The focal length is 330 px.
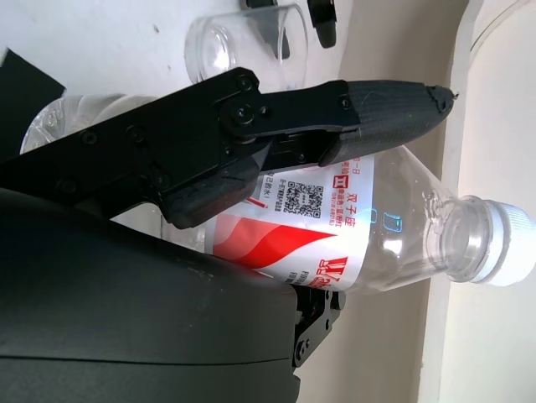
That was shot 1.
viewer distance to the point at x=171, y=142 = 0.074 m
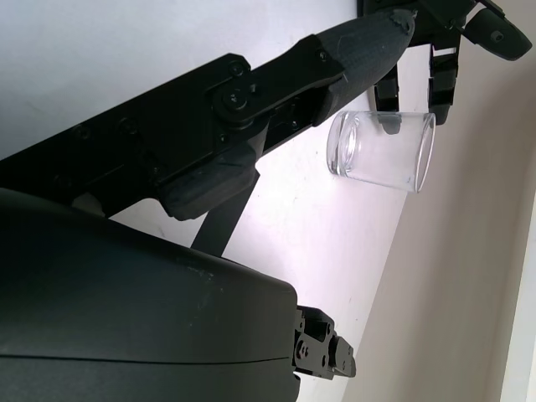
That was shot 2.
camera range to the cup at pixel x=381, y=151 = 0.283 m
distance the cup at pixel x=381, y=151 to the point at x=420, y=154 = 0.032 m
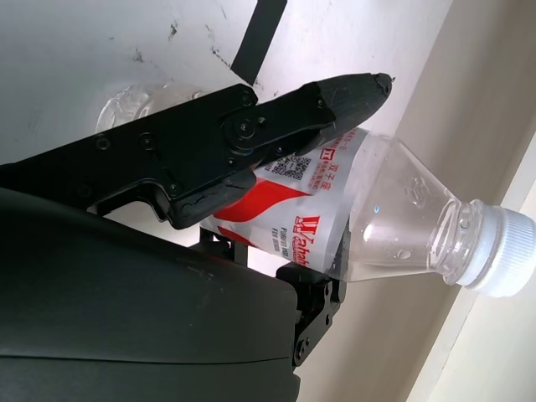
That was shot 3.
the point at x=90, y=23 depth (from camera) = 0.137 m
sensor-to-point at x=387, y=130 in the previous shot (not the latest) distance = 0.280 m
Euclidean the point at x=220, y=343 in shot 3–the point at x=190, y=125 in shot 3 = 0.051 m
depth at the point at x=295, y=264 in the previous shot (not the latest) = 0.280 m
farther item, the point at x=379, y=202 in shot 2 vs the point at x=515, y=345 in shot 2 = the point at x=515, y=345 in shot 2
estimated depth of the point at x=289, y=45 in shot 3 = 0.246 m
